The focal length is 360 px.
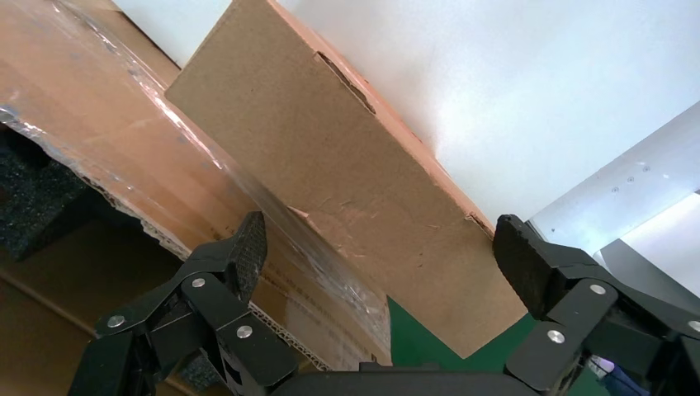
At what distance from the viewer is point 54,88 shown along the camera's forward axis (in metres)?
0.18

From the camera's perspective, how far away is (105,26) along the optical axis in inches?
10.08

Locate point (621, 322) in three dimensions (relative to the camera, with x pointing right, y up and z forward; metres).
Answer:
(0.073, -0.032, 0.096)

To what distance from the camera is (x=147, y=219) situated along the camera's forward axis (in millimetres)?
173

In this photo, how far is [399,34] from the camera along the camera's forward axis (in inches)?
11.51

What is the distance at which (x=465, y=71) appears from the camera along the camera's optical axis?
1.018 ft

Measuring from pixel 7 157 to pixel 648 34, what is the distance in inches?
21.33

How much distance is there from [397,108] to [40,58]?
0.25m

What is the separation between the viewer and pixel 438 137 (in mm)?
339

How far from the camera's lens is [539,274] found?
0.12 meters

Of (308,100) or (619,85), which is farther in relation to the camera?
(619,85)

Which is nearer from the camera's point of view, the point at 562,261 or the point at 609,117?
the point at 562,261

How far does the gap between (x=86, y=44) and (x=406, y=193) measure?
8.92 inches

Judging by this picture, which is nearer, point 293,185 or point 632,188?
point 293,185

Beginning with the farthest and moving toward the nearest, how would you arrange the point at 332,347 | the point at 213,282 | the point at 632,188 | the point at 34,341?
the point at 632,188
the point at 34,341
the point at 332,347
the point at 213,282

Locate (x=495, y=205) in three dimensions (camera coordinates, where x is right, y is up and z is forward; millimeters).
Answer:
(153, -4, 378)

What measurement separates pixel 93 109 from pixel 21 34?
50 mm

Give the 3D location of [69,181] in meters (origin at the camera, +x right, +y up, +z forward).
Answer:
(-0.240, 0.018, 0.304)

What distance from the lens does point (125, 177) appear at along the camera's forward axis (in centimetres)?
17.9

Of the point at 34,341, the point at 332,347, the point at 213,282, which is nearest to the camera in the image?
the point at 213,282

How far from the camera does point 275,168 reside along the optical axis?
0.478ft

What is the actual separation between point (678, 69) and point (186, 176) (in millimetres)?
421

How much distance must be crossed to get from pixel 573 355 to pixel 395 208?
86 mm
